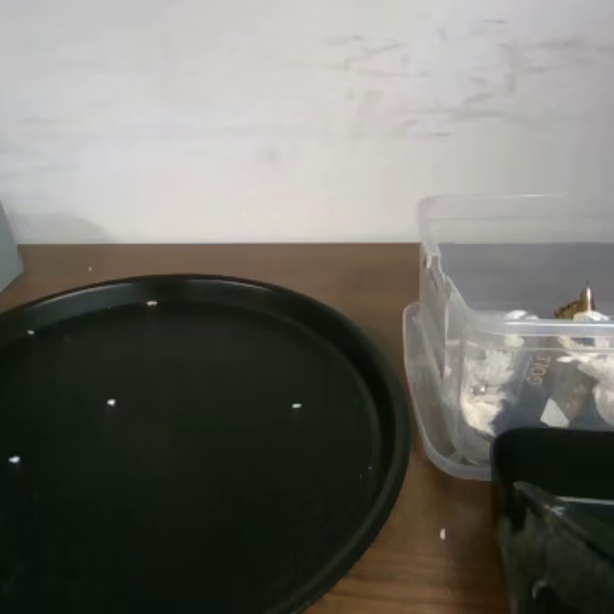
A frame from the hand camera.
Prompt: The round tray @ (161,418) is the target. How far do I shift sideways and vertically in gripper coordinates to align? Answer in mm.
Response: 49 mm to the left / 155 mm down

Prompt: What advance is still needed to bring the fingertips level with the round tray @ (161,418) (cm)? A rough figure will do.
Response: about 24 cm

